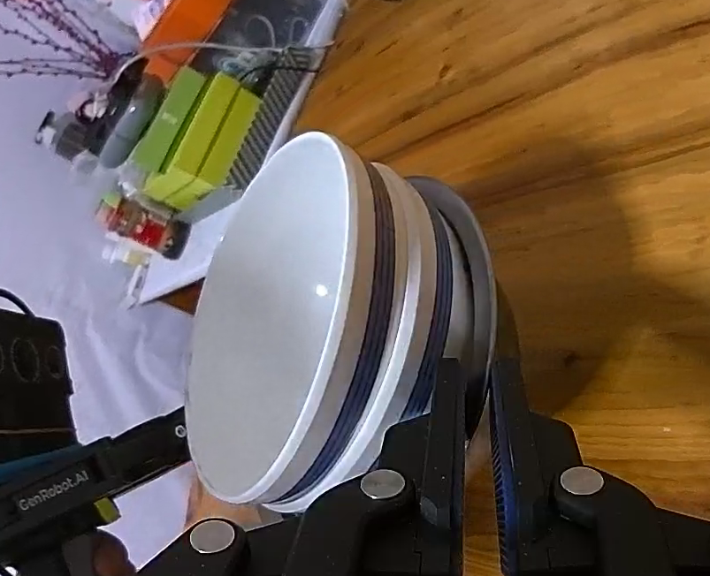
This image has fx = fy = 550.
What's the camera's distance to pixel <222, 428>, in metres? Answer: 0.172 metres
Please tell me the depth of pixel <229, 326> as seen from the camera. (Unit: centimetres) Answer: 19.6 centimetres
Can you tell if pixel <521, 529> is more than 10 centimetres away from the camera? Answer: No
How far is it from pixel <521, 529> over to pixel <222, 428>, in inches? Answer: 4.8 inches
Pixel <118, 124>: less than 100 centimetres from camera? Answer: Yes
